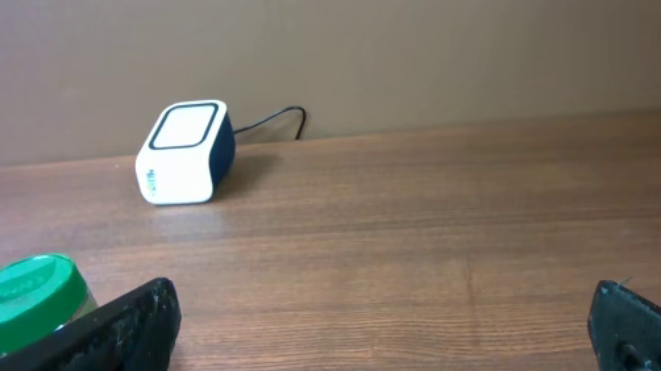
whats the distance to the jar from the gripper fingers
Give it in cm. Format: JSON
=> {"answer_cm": 27.0}
